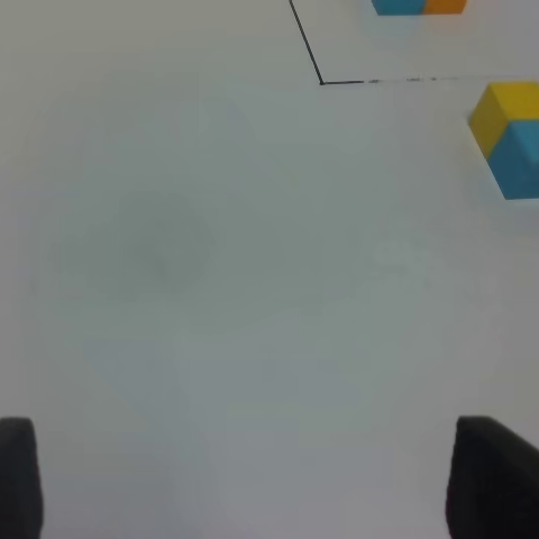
<question>Estimate how far the blue cube at 535,157 sits to the left or right of the gripper tips. In cm, please.</question>
<answer>19.8cm to the right</answer>
<question>How far left or right should I steer the arm to line up with the yellow block at 508,101? In cm, please.</question>
<answer>19.3cm to the right</answer>
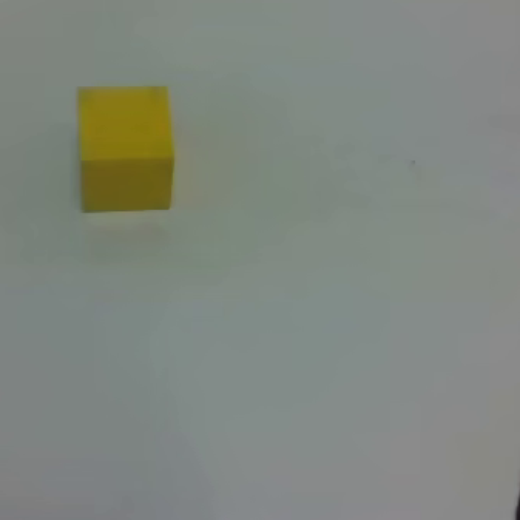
<question>Estimate how far the yellow cube at 125,128 sits to the left or right of the gripper tips. In cm, please.</question>
<answer>3.3cm to the left</answer>
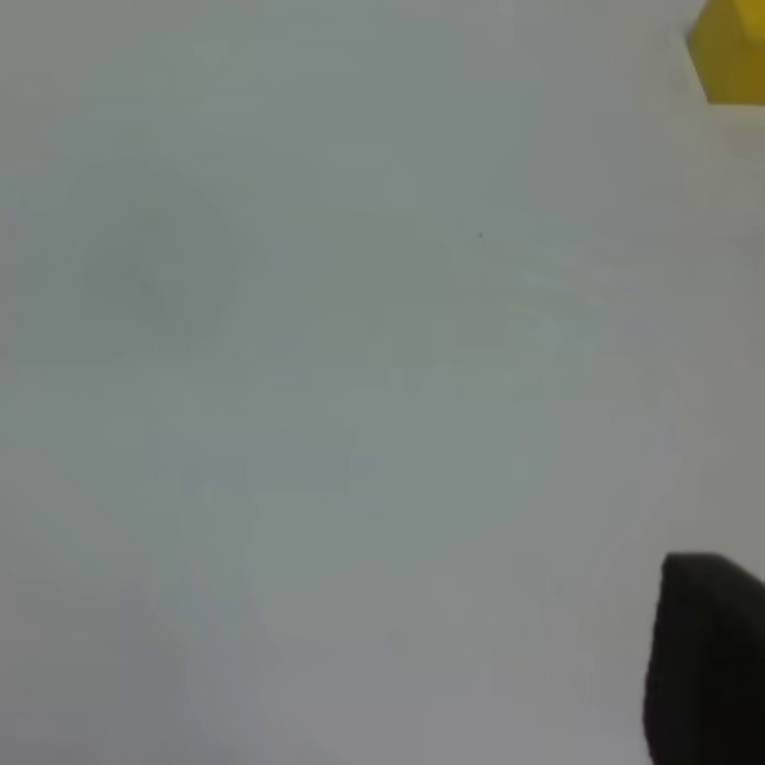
<question>Estimate how far the yellow cube at 762,37 sits to the left or right of the gripper tips. In cm, please.</question>
<answer>19.4cm to the right</answer>
